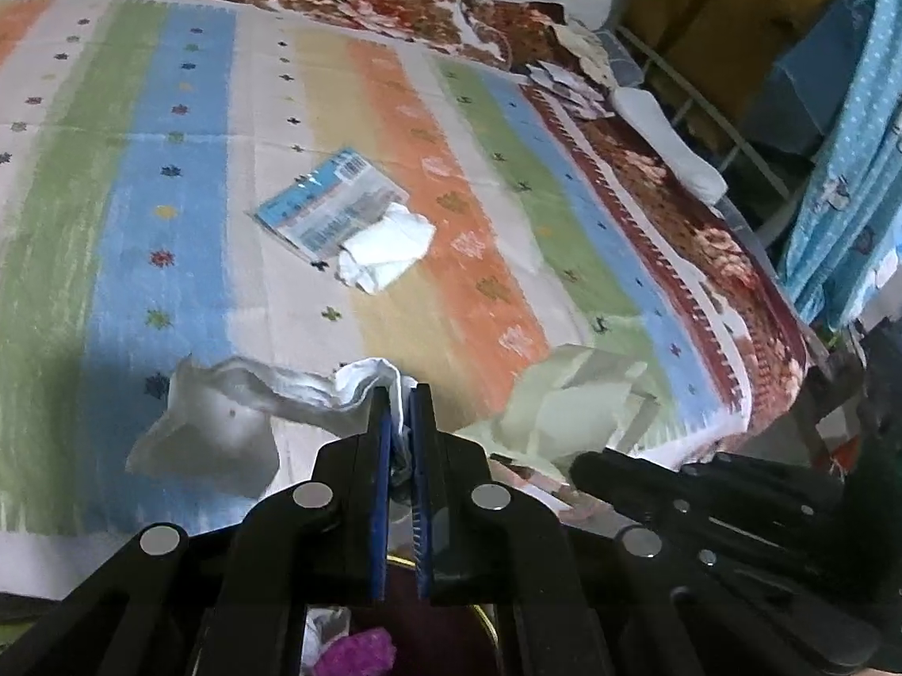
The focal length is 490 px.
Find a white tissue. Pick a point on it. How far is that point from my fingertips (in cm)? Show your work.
Where the fingertips would meet: at (398, 412), depth ~ 13.1 cm
White tissue: at (384, 250), depth ~ 47.6 cm
Forward = object depth - fingertip depth = 47.6 - 13.1 = 34.5 cm
Right of the fingertips ~ -1.4 cm
Down from the fingertips ~ -7.0 cm
Straight-line distance = sqrt(forward**2 + right**2 + down**2) = sqrt(34.5**2 + (-1.4)**2 + (-7.0)**2) = 35.2 cm
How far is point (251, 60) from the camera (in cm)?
64.0
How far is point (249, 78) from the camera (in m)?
0.607
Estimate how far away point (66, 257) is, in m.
0.338
